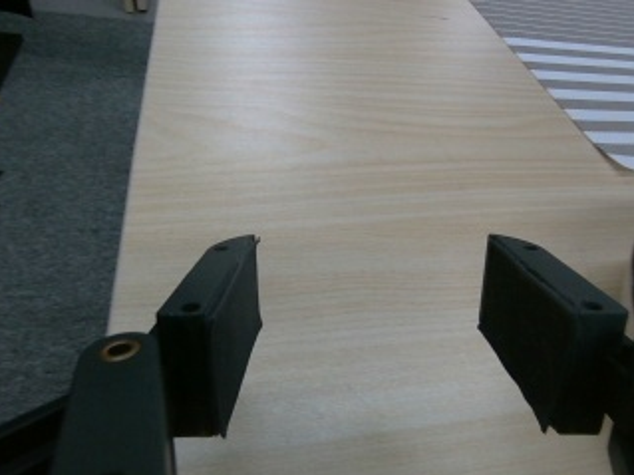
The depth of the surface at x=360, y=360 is 5.6 in.
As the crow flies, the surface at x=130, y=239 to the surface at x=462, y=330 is 4.9 in.
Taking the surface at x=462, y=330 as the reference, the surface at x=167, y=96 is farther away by 2.4 in.
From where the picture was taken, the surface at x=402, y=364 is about 5.6 in away.
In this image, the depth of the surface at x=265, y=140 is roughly 8.1 in.
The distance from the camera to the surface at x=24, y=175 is 41.1 in.
